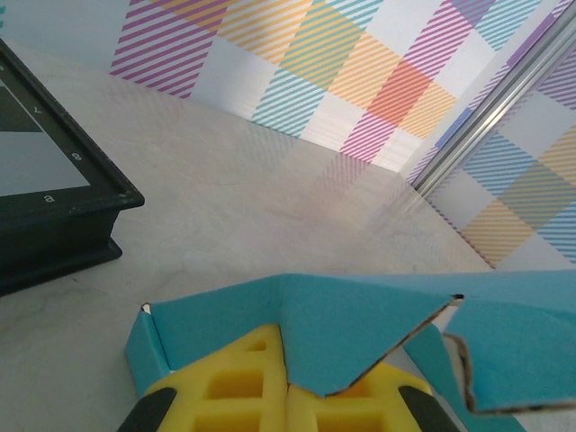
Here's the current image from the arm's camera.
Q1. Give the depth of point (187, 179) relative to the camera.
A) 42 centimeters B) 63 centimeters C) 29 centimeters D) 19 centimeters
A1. C)

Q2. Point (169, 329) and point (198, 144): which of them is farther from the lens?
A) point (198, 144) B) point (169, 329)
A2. A)

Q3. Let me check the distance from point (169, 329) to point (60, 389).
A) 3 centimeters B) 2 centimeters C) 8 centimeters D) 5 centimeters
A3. D)

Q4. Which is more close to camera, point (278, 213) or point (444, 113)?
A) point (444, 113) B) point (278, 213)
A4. B)

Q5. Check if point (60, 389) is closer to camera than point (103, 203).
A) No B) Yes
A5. B)

